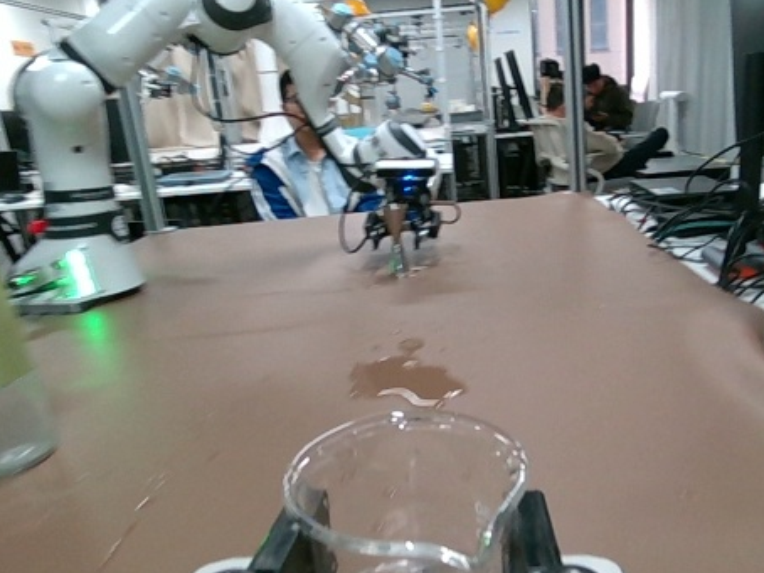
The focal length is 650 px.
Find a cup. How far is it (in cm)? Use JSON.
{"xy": [418, 489], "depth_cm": 16.3}
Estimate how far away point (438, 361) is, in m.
0.757
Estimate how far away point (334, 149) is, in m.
1.212
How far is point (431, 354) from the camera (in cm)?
78.1
